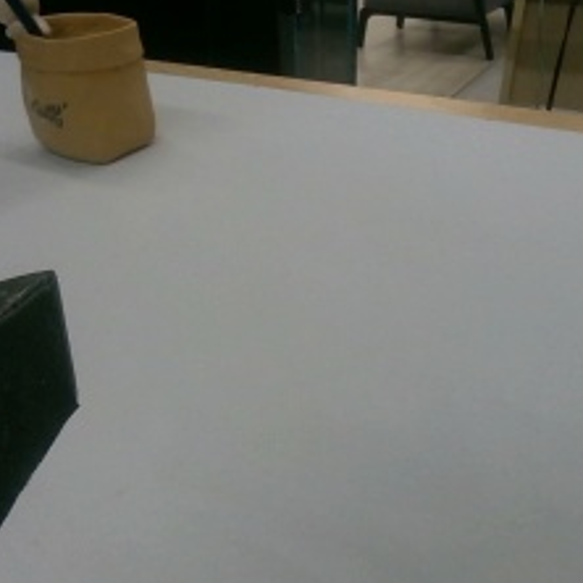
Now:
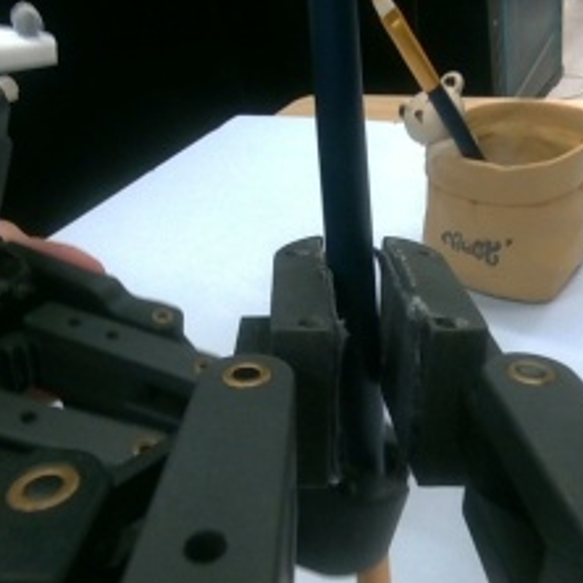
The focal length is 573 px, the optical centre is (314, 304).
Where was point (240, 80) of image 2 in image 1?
hidden
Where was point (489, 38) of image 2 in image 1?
[280, 59]
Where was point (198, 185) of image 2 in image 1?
out of view
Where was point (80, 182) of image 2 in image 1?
out of view
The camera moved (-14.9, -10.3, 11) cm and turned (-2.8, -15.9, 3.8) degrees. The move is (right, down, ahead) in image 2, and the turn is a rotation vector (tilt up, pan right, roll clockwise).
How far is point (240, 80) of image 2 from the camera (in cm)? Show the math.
Match in image 1: hidden, so can't triangulate
Depth ≈ 137.7 cm
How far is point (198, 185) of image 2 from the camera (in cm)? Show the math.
Match in image 1: out of view, so can't triangulate
Depth ≈ 49.5 cm
